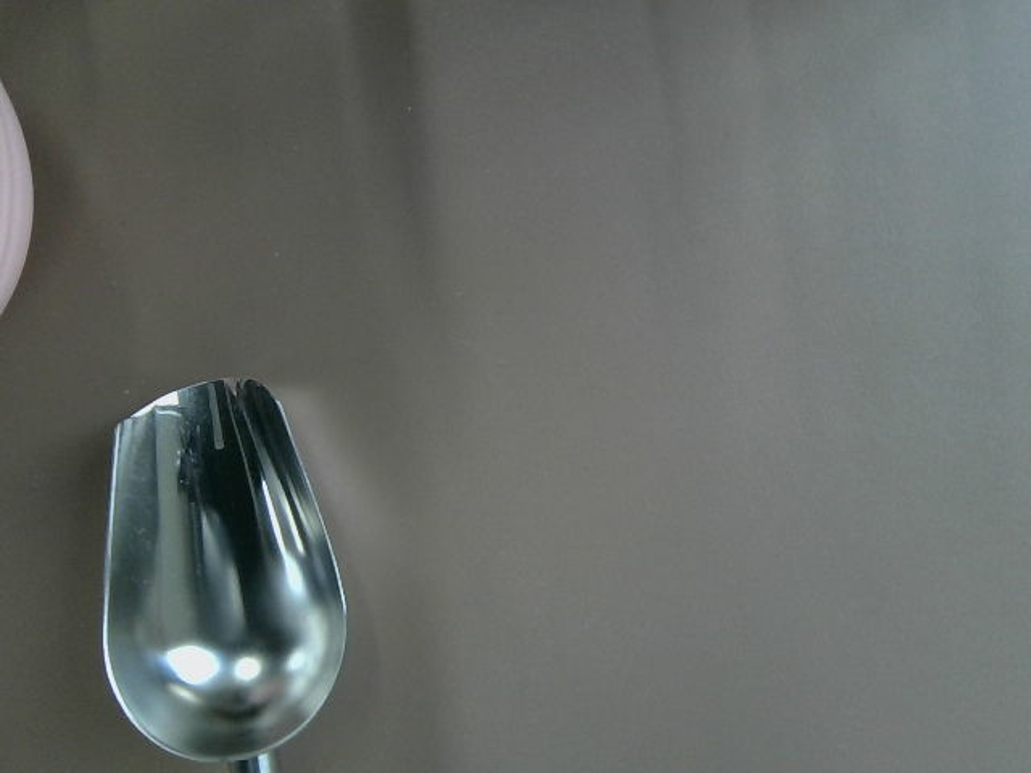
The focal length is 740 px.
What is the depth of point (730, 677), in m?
0.324
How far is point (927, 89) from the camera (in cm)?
30.6
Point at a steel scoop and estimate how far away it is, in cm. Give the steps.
Location: (219, 580)
Endpoints: (103, 575), (339, 575)
Apparent span = 339 − 103 = 236 px
Actual span ≈ 9.5 cm
Distance = focal length × actual span ÷ apparent span = 740 × 9.5 ÷ 236 = 29.8 cm
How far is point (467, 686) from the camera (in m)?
0.327
